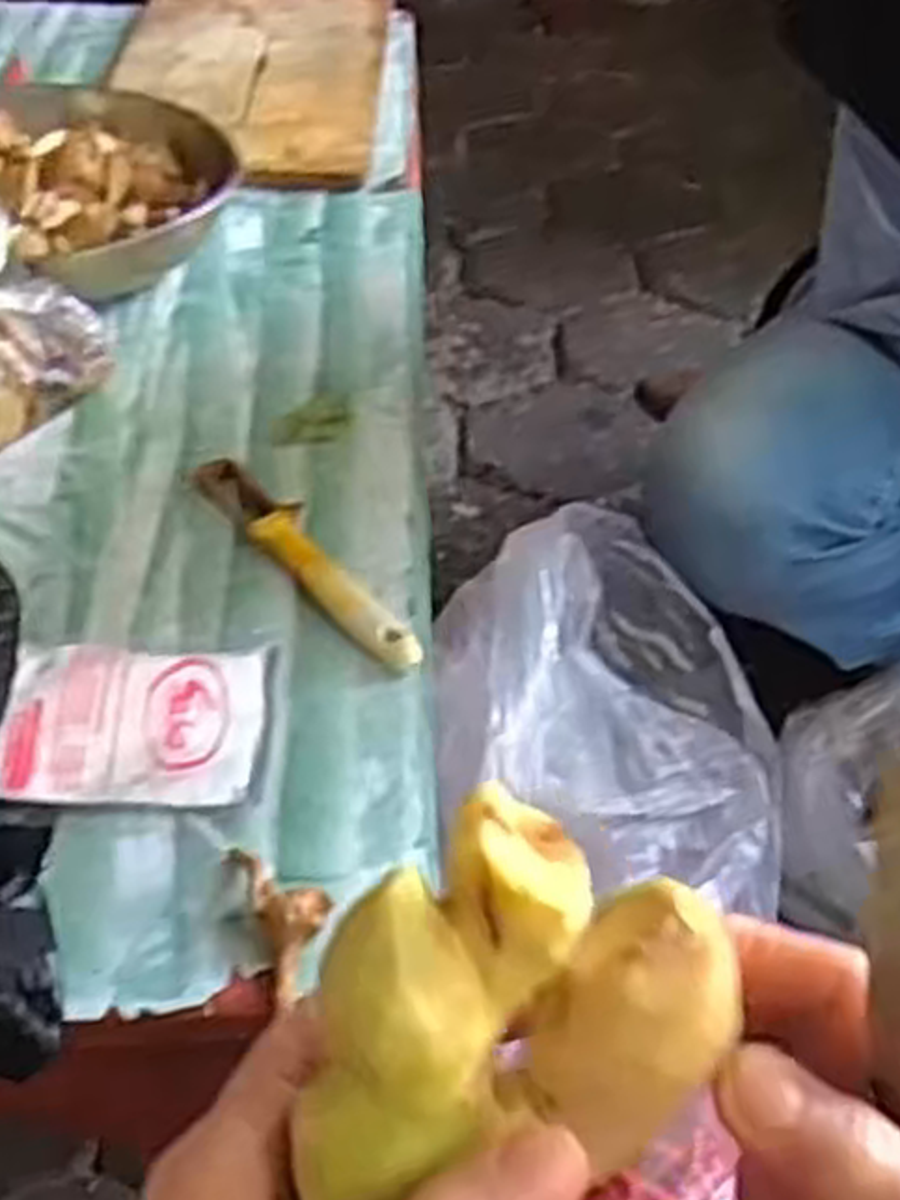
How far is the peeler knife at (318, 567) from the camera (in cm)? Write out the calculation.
Edges: (210, 460), (418, 667)
Real span across the line of sight ≈ 13.5 cm
Apparent span = √((418 - 210)² + (667 - 460)²) = 293 px
Focal length ≈ 1450 px
Depth = focal length × real span / apparent span = 1450 × 13.5 / 293 = 66.8 cm
